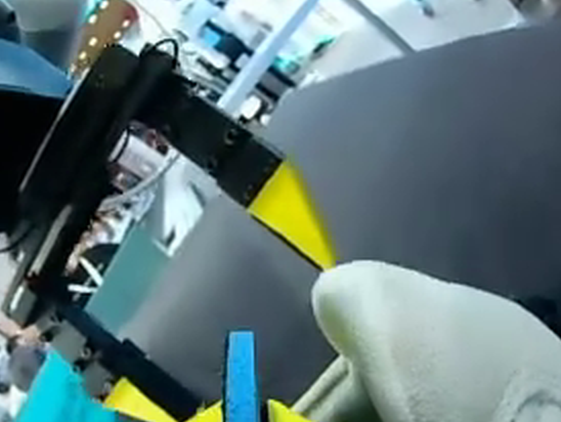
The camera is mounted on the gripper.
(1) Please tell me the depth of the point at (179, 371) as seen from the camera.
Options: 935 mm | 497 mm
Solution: 497 mm
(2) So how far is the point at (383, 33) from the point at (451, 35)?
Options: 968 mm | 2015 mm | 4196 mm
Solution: 968 mm
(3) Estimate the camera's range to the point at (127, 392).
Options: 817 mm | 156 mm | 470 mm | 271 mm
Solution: 156 mm
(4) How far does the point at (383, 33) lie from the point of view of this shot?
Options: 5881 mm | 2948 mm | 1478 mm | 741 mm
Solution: 1478 mm
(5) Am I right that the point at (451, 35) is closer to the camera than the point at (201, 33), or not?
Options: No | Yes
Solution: Yes
